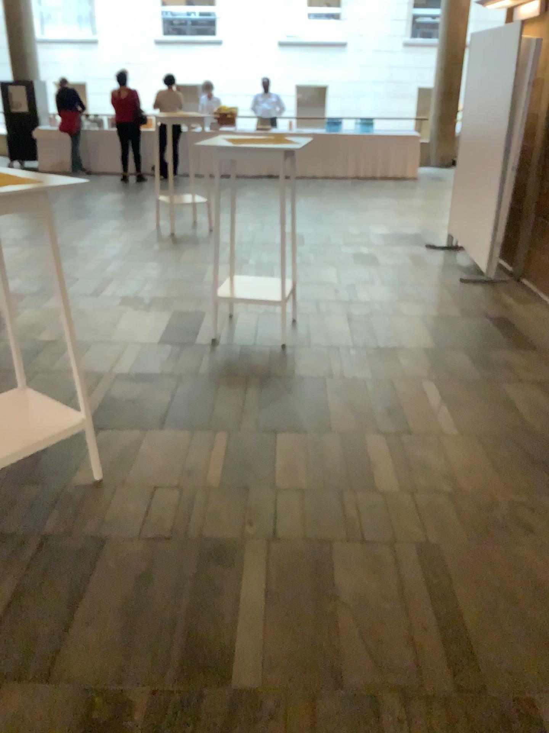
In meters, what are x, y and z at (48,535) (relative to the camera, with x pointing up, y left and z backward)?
(-0.62, 0.82, -2.23)

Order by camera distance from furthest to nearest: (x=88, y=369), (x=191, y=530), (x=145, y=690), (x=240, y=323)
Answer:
(x=240, y=323) → (x=88, y=369) → (x=191, y=530) → (x=145, y=690)

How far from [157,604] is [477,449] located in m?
1.58

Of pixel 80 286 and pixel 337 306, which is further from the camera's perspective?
pixel 80 286

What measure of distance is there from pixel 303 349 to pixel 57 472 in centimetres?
172

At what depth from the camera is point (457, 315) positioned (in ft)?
14.5

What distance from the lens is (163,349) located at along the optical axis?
3.78 meters

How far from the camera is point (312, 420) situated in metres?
3.03

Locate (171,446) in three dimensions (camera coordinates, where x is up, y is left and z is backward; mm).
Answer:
(-373, 472, -2795)

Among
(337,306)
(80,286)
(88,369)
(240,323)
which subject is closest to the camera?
(88,369)

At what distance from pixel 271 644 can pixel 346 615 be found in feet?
0.83

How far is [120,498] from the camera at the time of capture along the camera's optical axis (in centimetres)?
243

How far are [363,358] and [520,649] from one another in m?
2.11

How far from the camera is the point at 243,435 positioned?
2898 millimetres

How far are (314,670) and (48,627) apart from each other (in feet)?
2.64

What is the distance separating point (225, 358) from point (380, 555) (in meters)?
1.80

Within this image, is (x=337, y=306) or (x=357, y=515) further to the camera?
(x=337, y=306)

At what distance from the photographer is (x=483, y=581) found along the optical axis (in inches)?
80.4

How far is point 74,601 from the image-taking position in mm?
1948

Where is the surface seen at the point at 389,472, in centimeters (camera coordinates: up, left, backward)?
(-46, -48, -262)

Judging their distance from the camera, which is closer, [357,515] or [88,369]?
[357,515]

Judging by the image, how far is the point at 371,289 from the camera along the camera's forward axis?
4879 millimetres

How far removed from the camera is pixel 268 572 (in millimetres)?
2072
